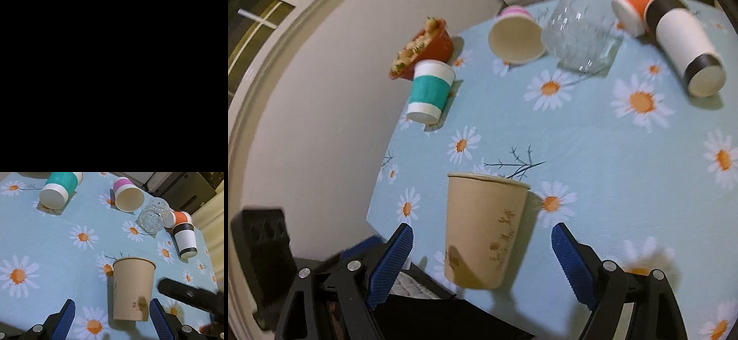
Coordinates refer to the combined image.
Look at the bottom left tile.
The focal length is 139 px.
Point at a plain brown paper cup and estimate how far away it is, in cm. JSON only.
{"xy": [133, 289], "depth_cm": 18.3}
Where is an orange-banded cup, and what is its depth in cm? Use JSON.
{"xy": [178, 218], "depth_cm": 37.4}
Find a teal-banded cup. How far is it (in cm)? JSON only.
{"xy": [61, 185], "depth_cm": 20.2}
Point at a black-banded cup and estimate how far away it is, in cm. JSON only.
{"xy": [185, 240], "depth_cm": 35.5}
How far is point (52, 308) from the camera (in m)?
0.172
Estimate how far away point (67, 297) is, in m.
0.190
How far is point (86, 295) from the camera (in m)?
0.205
